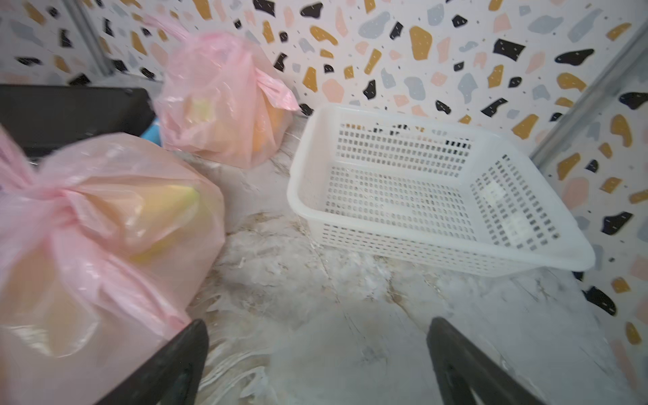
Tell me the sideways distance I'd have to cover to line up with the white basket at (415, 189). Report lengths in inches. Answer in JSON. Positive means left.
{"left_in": -7.1}
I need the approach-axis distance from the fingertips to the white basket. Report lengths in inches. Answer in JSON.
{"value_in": 13.3}
